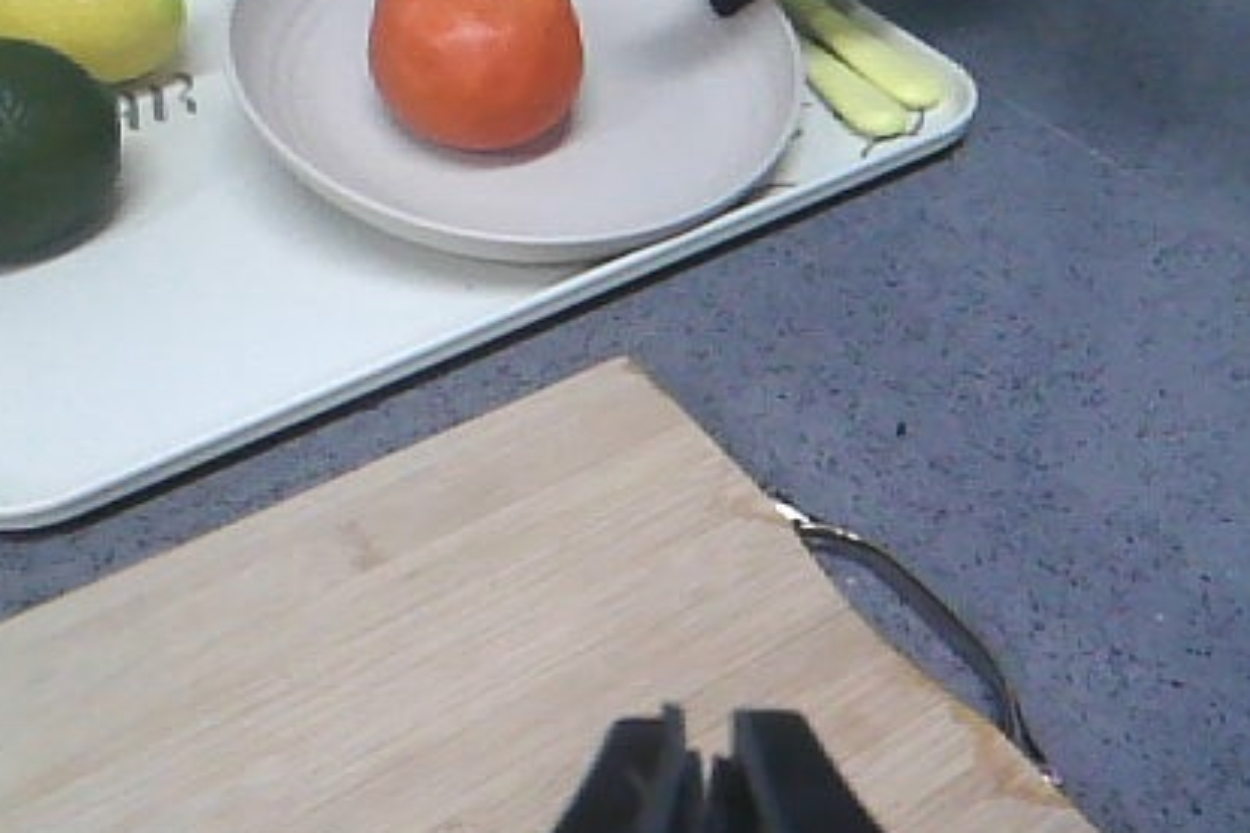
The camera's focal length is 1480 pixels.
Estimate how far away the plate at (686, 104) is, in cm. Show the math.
Actual size ≈ 20.6 cm
Edges: (229, 24), (796, 114)
Size in pixels = √((796 − 229)² + (114 − 24)²) = 574 px
Distance from the camera = focal length × actual size ÷ size in pixels = 1480 × 20.6 ÷ 574 = 53.1 cm
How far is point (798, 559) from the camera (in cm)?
37.9
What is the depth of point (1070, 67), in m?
0.585
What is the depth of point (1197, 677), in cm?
37.3
